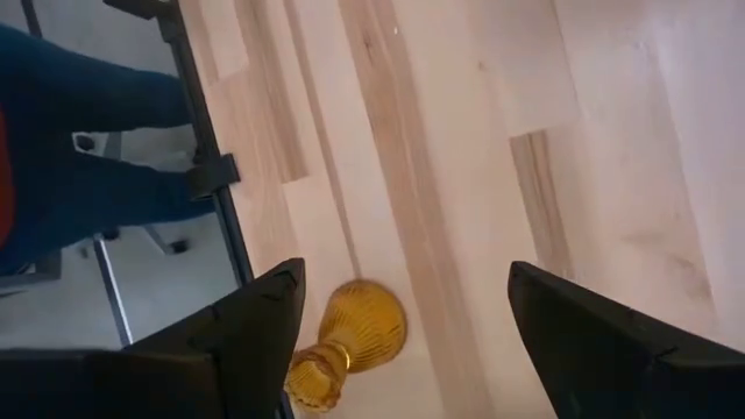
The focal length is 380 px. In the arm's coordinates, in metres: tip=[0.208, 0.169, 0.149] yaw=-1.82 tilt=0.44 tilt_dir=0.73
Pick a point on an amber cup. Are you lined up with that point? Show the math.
Amber cup: pixel (348, 332)
Going straight down, the gripper lands at: (476, 213)
Gap right in the picture ≈ -0.080 m
Gap up in the picture ≈ -0.083 m
Picture right, in the arm's axes = (cos(yaw), sin(yaw)) = (cos(-1.82), sin(-1.82)) = (-0.247, -0.969)
Picture up, in the arm's axes = (-sin(yaw), cos(yaw)) = (0.969, -0.247)
Move = gap right * picture right + gap up * picture up = -0.080 * (-0.247, -0.969) + (-0.083) * (0.969, -0.247) = (-0.061, 0.098) m
Target = tip + move = (0.208, 0.169) + (-0.061, 0.098) = (0.147, 0.267) m
Length of the move = sqrt((-0.061)^2 + 0.098^2) = 0.115 m
Lined up (within 0.02 m)? 0.115 >= 0.02, so no
